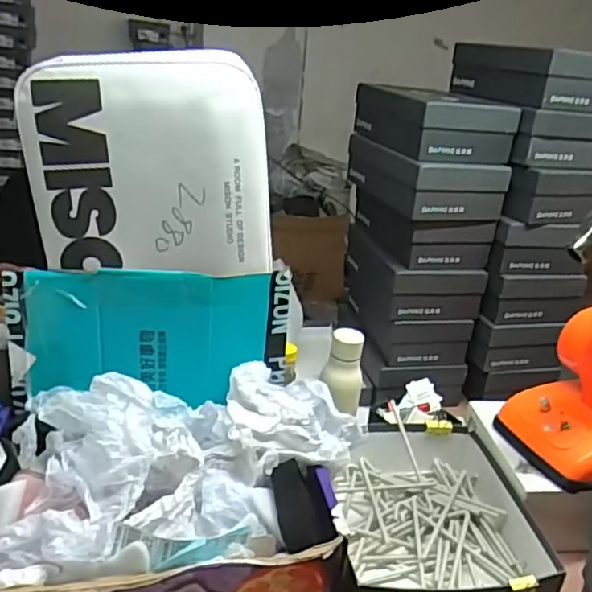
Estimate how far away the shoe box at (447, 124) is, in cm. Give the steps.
Opposite edges: (354, 115), (514, 138)
Real size ≈ 28.8 cm
Size in the image = √((514 − 354)² + (138 − 115)²) = 162 px
Focal length ≈ 620 px
Distance from the camera = focal length × real size / size in the image = 620 × 28.8 / 162 = 110.2 cm
